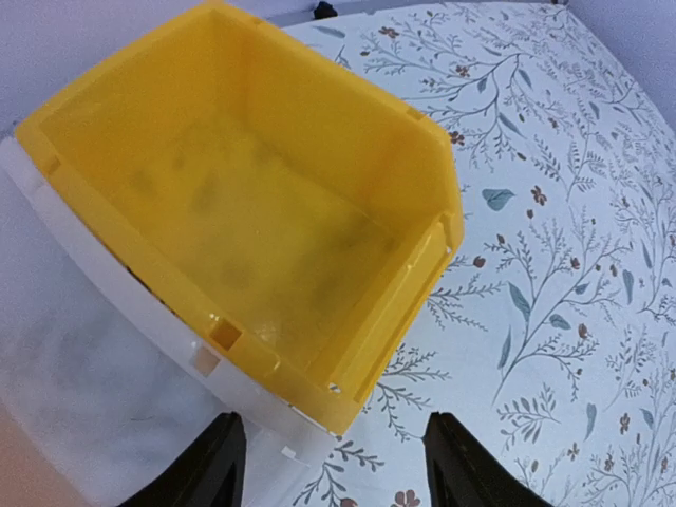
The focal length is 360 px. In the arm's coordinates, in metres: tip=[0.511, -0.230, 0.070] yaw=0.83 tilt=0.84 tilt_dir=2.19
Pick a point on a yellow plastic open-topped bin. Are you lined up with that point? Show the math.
Yellow plastic open-topped bin: pixel (276, 195)
Going straight down, the gripper lands at: (321, 422)
Offset right in the picture: about -0.017 m
Offset up in the picture: about 0.113 m
Picture right, in the arm's axes = (cos(yaw), sin(yaw)) = (cos(0.83), sin(0.83)) = (0.675, 0.738)
Picture up, in the arm's axes = (-sin(yaw), cos(yaw)) = (-0.738, 0.675)
Move = offset right * picture right + offset up * picture up = -0.017 * (0.675, 0.738) + 0.113 * (-0.738, 0.675) = (-0.095, 0.064) m
Target = tip + move = (0.511, -0.230) + (-0.095, 0.064) = (0.416, -0.166) m
Distance to move = sqrt((-0.095)^2 + 0.064^2) = 0.115 m
Lined up (within 0.02 m)? 0.115 >= 0.02, so no
